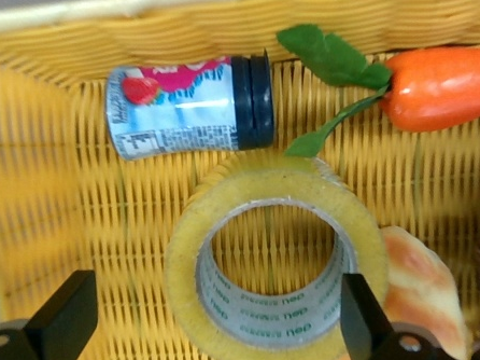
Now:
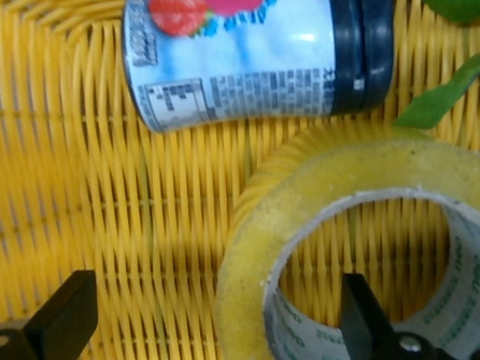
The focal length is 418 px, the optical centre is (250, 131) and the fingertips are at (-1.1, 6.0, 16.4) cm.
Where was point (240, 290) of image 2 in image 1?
[179, 261]
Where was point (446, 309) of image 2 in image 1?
[327, 278]
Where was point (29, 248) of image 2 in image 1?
[41, 235]
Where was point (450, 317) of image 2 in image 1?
[328, 283]
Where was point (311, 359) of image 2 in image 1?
[232, 310]
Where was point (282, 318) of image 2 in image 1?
[214, 283]
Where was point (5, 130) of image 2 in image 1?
[26, 156]
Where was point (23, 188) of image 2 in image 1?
[36, 195]
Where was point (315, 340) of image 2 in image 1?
[239, 299]
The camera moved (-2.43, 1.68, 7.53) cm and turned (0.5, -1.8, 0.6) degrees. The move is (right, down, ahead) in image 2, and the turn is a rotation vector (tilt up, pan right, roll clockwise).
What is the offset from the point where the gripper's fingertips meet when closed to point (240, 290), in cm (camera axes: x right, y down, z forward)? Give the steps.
In image 1: (179, 261)
Lens distortion: small
Corrected for the turn = (179, 261) rotated by (-0.5, 1.8, -0.6) degrees = (194, 265)
Shift in x = 194 - 240 = -46 px
Pixels from centre = 194 - 250 = -56 px
Depth = (focal length * move right - pixels from centre * move ahead) / shift = (418 * (-2.43) - (-56) * 7.53) / (-46) = (-1015.74 - (-421.68)) / (-46) = -594.06 / (-46) = 12.9 cm
Right of the camera = (x - centre x) * depth / focal length = (240 - 250) * 12.9 / 418 = -0.3 cm
Down from the camera = (y - centre y) * depth / focal length = (290 - 131) * 12.9 / 418 = 4.9 cm
From the fingertips = (right, down, depth) - fingertips = (-0.3, 4.9, 12.9) - (-1.1, 6.0, 16.4) = (0.8, -1.1, -3.5) cm
If I closed now, would that point be between the fingertips? maybe
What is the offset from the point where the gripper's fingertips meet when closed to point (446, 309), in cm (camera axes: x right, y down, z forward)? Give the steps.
In image 1: (327, 278)
Lens distortion: small
Corrected for the turn = (327, 278) rotated by (-0.5, 1.8, -0.6) degrees = (342, 282)
Shift in x = 342 - 446 = -104 px
Pixels from centre = 342 - 250 = 92 px
Depth = (focal length * move right - pixels from centre * move ahead) / shift = (418 * (-2.43) - 92 * 7.53) / (-104) = (-1015.74 - 692.76) / (-104) = -1708.5 / (-104) = 16.4 cm
Right of the camera ≈ 7.8 cm
Down from the camera ≈ 7.1 cm
From the fingertips = (right, down, depth) - fingertips = (7.8, 7.1, 16.4) - (-1.1, 6.0, 16.4) = (8.9, 1.1, 0.0) cm
If I closed now, would that point be between the fingertips? no
